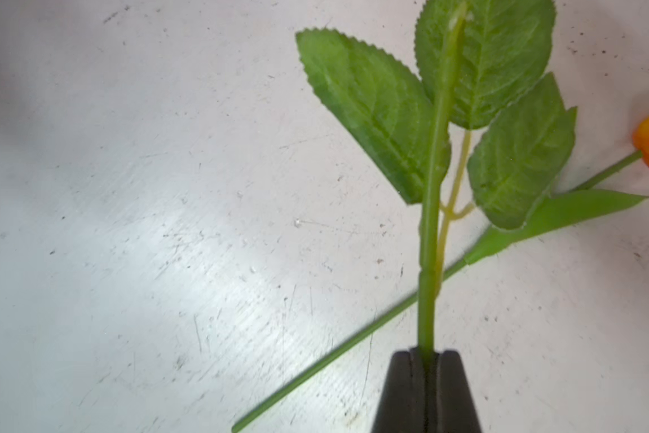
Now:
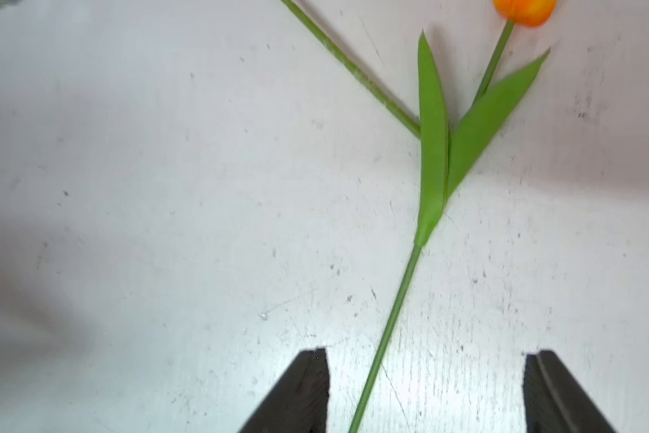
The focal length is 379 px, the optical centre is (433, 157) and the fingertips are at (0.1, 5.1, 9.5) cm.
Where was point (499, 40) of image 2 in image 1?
[622, 159]
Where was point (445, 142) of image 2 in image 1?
[541, 201]
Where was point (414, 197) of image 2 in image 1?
[482, 223]
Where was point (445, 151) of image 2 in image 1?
[536, 208]
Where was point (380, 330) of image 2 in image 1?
[389, 303]
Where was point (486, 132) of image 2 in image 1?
[569, 217]
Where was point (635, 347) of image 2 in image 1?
out of view
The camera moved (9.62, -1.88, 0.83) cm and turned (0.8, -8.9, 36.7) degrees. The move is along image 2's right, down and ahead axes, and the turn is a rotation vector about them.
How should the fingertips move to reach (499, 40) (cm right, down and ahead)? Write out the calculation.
Same point in image 1: (622, 159)
Lens distortion: small
With the camera's turn undone = (622, 159) rotated by (-0.8, 8.9, -36.7) degrees = (658, 22)
Disparity in x = 658 - 499 = 159 px
Pixels from centre = 658 - 433 = 225 px
Depth = (focal length × move right - pixels from centre × move ahead) / disparity = (379 × 9.62 - 225 × 0.83) / 159 = (3645.98 - 186.75) / 159 = 3459.23 / 159 = 21.8 cm
Right of the camera ≈ 3.8 cm
Down from the camera ≈ -6.3 cm
Offset = (right, down, depth) - fingertips = (3.8, -6.3, 21.8) - (0.1, 5.1, 9.5) = (3.7, -11.4, 12.3) cm
Between the fingers? no
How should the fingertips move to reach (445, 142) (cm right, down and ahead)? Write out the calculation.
Same point in image 1: (541, 201)
Lens distortion: small
With the camera's turn undone = (541, 201) rotated by (-0.8, 8.9, -36.7) degrees = (611, 112)
Disparity in x = 611 - 445 = 166 px
Pixels from centre = 611 - 433 = 178 px
Depth = (focal length × move right - pixels from centre × move ahead) / disparity = (379 × 9.62 - 178 × 0.83) / 166 = (3645.98 - 147.74) / 166 = 3498.24 / 166 = 21.1 cm
Right of the camera = (x - centre x) × depth / focal length = (445 - 433) × 21.1 / 379 = 0.7 cm
Down from the camera = (y - centre y) × depth / focal length = (142 - 157) × 21.1 / 379 = -0.8 cm
Offset = (right, down, depth) - fingertips = (0.7, -0.8, 21.1) - (0.1, 5.1, 9.5) = (0.6, -5.9, 11.6) cm
Between the fingers? no
